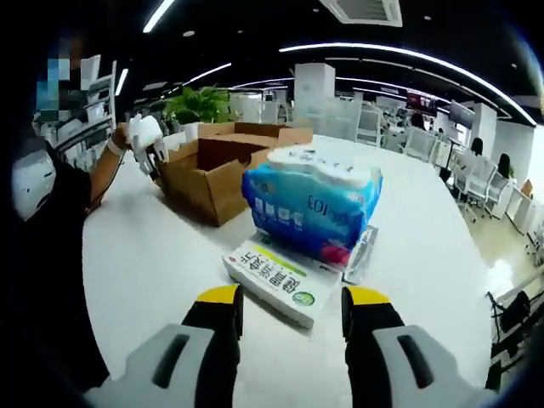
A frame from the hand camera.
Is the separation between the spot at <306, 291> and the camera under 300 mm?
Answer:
Yes
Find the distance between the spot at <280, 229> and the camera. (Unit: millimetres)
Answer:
209
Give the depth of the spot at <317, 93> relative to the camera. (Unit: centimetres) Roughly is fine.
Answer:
431
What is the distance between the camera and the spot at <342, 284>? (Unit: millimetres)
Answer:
193
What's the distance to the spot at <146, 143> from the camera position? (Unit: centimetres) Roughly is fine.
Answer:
28
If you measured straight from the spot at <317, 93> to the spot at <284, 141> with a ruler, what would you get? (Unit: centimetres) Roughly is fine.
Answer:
511
